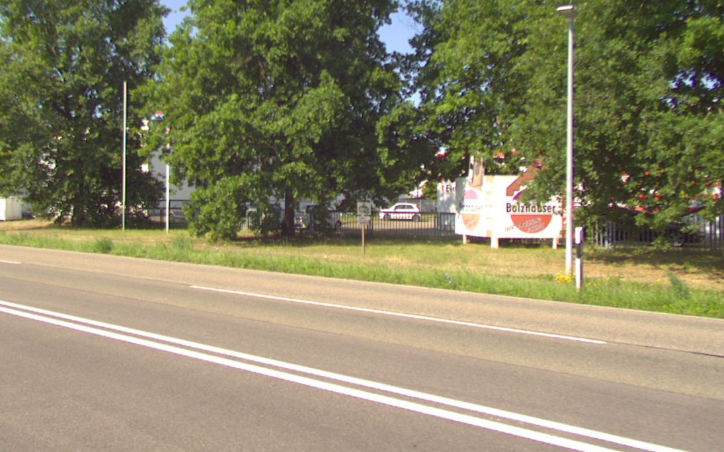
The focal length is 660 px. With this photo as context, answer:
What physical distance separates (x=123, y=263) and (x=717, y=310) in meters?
11.6

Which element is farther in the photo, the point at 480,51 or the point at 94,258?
the point at 480,51

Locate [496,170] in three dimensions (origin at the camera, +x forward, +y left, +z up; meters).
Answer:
(23.08, -4.46, 1.87)

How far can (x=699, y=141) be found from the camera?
1444 centimetres

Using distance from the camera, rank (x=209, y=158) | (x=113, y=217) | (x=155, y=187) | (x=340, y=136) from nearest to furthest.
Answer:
(x=209, y=158), (x=340, y=136), (x=155, y=187), (x=113, y=217)

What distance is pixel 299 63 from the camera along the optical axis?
81.0 feet

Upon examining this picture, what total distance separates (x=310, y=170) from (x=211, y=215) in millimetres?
3674

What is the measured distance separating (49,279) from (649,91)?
1292 centimetres

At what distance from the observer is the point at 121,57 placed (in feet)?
105

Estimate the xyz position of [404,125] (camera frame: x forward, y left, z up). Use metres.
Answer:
(23.40, -1.47, 3.45)

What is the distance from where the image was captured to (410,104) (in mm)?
23478

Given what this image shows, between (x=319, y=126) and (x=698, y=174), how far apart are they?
35.4 ft

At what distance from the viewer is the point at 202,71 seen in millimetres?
22460

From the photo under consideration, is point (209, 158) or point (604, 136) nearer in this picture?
point (604, 136)

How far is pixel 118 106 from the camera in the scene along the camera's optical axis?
3189 centimetres

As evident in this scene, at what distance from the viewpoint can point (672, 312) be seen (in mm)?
9743

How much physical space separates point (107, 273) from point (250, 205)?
909 centimetres

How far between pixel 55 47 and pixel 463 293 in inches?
1117

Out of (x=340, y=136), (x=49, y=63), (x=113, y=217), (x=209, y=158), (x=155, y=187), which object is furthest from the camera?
(x=113, y=217)

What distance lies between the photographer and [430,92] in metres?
27.9

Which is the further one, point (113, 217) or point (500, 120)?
point (113, 217)

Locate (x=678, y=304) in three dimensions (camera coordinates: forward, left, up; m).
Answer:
(10.07, -4.37, -1.04)

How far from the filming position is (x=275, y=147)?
85.7 ft
